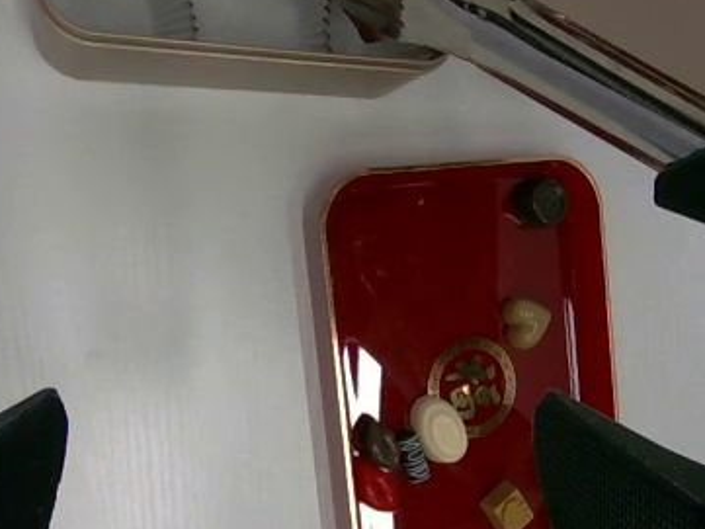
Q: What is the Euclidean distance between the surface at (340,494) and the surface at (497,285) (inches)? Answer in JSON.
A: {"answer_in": 6}
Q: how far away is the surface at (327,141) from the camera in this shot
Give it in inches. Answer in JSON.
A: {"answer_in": 15}
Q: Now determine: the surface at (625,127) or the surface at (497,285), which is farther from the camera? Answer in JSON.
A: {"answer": "surface at (497,285)"}
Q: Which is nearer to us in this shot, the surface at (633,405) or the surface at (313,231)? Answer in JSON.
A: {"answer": "surface at (313,231)"}
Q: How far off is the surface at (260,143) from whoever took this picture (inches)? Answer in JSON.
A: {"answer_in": 15}
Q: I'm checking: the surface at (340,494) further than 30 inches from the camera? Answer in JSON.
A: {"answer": false}
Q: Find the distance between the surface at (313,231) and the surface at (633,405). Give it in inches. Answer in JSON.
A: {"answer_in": 9}
